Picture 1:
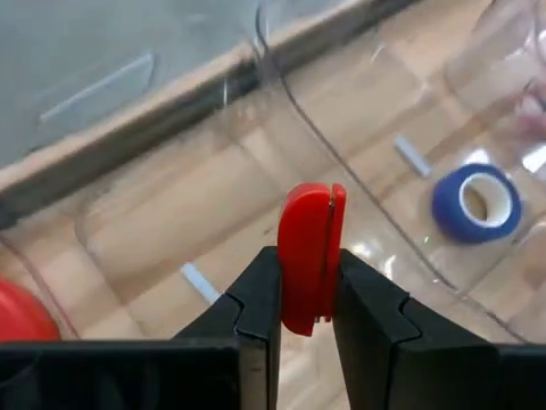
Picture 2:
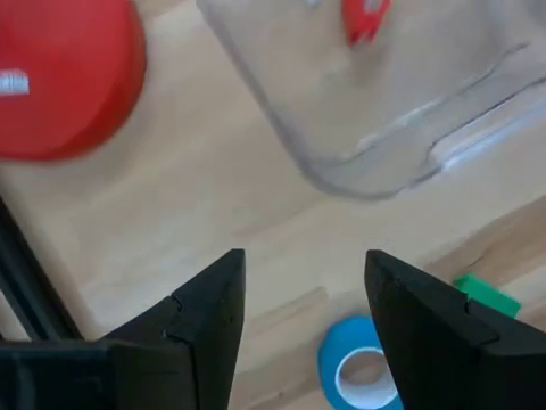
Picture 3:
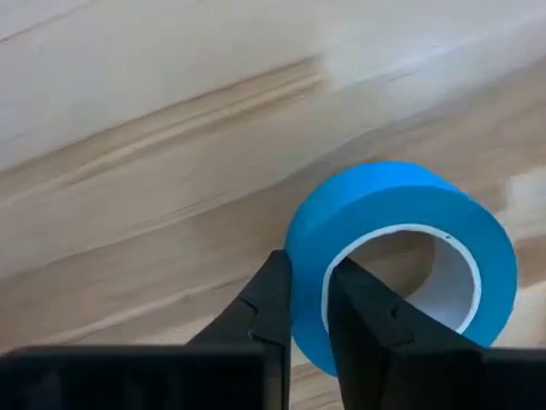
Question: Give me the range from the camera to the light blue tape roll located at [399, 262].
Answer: 12.6 centimeters

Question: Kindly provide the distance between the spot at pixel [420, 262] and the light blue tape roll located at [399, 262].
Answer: 0.7 centimeters

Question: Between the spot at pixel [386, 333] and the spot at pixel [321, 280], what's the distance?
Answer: 3.2 centimeters

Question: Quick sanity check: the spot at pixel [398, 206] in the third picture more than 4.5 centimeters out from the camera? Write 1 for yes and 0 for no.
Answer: 1

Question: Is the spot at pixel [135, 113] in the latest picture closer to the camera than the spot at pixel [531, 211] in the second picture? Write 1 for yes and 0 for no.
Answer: 1

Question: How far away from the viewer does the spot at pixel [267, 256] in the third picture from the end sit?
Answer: 9.8 centimeters

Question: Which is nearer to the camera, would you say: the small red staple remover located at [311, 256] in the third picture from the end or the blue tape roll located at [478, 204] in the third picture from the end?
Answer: the small red staple remover

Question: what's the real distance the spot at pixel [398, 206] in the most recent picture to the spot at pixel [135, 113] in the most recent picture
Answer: 7.5 centimeters

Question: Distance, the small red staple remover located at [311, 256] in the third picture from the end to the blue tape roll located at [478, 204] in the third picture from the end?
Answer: 26.0 centimeters

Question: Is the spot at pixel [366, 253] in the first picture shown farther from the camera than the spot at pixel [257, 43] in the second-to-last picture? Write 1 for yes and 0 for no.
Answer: 1

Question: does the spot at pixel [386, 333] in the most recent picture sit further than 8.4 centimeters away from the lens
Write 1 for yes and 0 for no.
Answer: 0

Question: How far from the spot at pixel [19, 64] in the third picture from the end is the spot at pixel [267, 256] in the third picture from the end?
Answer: 35.3 centimeters

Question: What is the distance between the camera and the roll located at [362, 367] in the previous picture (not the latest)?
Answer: 26.1 centimeters

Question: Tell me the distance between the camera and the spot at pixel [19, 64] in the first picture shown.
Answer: 32.8 centimeters

